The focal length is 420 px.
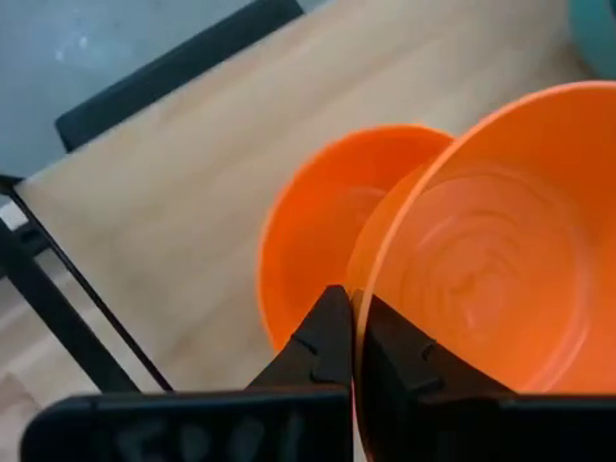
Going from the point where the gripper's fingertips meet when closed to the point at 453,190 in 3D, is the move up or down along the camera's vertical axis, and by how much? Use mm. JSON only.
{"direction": "up", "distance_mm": 32}

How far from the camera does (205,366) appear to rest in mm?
195

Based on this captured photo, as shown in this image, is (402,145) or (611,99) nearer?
(611,99)

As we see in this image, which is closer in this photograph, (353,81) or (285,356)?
(285,356)

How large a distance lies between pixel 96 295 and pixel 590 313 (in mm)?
200

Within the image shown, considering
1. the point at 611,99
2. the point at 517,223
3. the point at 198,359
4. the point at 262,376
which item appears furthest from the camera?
the point at 198,359

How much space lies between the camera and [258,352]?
0.656ft

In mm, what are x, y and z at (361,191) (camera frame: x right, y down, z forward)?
(23, -16, 176)

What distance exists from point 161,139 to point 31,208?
0.064 meters

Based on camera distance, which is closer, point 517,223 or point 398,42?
point 517,223

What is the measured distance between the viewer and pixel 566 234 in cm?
13.9

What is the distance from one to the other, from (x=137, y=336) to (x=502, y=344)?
0.500 feet

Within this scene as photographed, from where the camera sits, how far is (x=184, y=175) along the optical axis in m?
0.200

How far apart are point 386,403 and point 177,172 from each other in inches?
6.27

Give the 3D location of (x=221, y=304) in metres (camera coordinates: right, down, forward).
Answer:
(-0.041, 0.035, 0.198)

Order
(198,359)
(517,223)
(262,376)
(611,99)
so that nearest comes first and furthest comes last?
(262,376) → (611,99) → (517,223) → (198,359)

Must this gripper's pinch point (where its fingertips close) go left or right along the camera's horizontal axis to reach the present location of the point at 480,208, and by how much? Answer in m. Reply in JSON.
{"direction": "right", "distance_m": 0.042}

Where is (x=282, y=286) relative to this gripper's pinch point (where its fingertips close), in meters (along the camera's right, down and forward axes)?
(-0.022, 0.001, 0.049)

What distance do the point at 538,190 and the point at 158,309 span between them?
16.3 cm

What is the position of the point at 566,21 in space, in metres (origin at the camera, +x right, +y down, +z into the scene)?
(0.162, -0.131, 0.254)

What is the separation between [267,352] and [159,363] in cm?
4.9

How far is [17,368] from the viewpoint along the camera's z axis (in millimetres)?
306

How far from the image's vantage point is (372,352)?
0.079 m

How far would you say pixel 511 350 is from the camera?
14.1cm

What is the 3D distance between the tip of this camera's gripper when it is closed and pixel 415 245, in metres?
0.031

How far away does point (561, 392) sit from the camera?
0.464ft

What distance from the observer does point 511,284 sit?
138 mm
